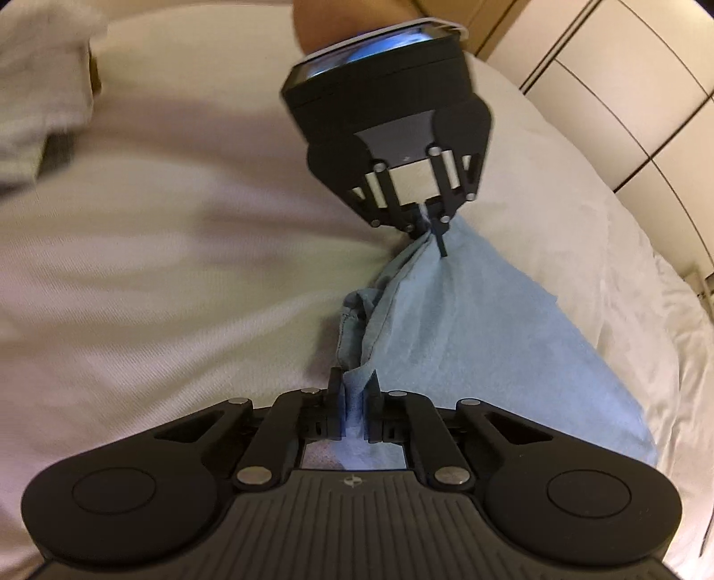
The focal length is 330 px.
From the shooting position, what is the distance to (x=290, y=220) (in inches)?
9.29

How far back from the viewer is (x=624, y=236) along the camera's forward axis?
2.195 feet

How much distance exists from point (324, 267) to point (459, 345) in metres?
0.110

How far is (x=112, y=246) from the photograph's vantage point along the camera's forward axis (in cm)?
16.7

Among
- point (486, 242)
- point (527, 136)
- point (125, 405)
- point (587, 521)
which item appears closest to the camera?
point (587, 521)

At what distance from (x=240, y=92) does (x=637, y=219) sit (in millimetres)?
2175

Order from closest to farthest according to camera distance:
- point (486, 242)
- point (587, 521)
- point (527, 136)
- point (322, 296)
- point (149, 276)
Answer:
point (587, 521), point (149, 276), point (322, 296), point (486, 242), point (527, 136)

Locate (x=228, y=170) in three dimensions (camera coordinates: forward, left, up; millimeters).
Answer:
(231, 103, 107)

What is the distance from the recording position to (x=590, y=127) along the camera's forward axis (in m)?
1.367

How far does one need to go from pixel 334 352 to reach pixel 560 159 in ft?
2.538

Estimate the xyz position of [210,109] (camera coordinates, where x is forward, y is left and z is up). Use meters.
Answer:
(0.253, 0.141, 0.188)

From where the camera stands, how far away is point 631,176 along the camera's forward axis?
1352 millimetres

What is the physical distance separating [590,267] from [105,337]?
0.614 m

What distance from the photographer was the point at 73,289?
5.68 inches

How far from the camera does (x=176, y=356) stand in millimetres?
161

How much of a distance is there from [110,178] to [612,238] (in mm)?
874

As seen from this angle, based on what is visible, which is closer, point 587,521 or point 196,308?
point 587,521

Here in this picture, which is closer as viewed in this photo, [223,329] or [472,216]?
[223,329]

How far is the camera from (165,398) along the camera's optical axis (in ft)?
0.486

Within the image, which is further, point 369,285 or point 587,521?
point 369,285

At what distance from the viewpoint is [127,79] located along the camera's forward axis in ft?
0.746

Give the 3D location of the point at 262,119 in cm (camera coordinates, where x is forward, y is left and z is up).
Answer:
(27.2, 9.2, 17.9)

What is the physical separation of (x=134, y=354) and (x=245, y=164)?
171 millimetres
